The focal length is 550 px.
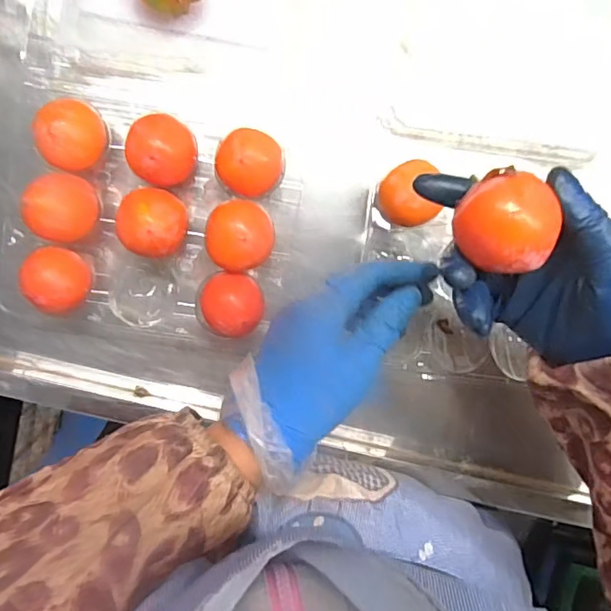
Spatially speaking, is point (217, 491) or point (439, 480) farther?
point (439, 480)

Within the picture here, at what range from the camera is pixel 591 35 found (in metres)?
0.392

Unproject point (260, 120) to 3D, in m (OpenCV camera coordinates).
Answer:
(-0.034, -0.135, 0.395)

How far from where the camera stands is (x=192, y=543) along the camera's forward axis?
255 millimetres

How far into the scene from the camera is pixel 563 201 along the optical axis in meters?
0.255

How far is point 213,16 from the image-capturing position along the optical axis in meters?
0.368

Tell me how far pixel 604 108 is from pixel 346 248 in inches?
8.32

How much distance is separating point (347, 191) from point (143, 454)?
24.0cm

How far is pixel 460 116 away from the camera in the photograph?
0.407 m

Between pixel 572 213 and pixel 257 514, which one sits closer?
pixel 572 213

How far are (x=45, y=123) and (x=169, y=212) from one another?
9.2 cm

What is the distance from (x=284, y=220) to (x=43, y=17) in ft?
0.692

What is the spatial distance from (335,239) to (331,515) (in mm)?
192

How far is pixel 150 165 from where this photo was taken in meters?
0.335

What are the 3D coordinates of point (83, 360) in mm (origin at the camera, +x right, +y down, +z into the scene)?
(-168, 41, 407)

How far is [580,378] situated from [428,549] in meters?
0.144

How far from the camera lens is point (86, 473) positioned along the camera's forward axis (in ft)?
0.847

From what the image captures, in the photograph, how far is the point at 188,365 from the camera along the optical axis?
1.363 ft

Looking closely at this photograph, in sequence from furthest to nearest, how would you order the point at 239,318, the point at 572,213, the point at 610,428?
the point at 239,318 → the point at 610,428 → the point at 572,213

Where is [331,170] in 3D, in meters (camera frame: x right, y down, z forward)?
(0.018, -0.101, 0.406)

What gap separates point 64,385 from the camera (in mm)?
397

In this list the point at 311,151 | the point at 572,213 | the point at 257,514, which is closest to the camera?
the point at 572,213
